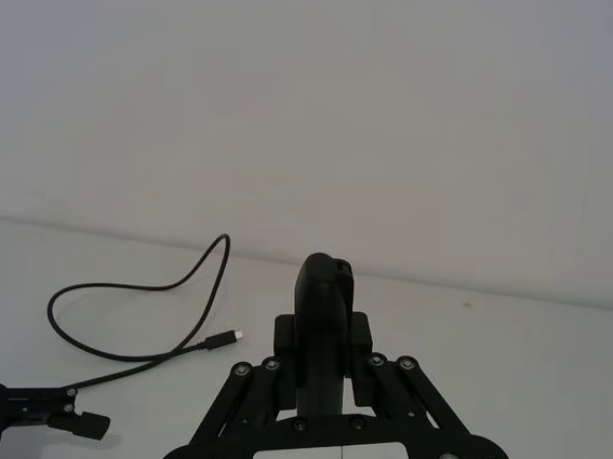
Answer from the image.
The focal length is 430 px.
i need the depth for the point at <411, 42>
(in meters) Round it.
0.39 m, roughly.
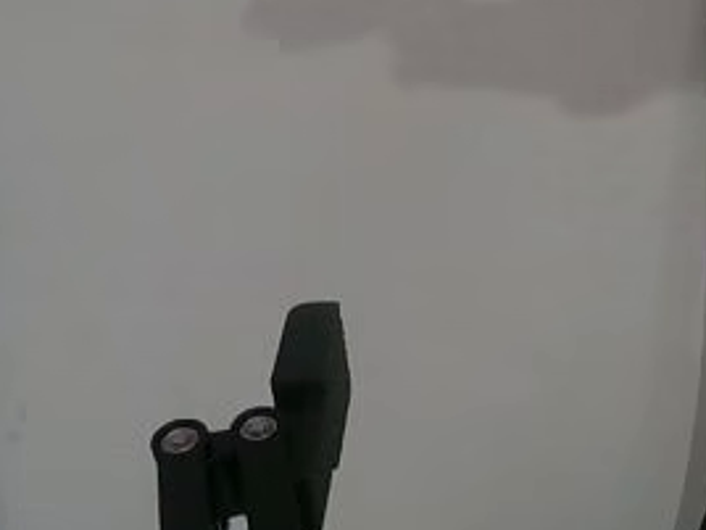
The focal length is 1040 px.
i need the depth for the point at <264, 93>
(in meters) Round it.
0.26 m, roughly.
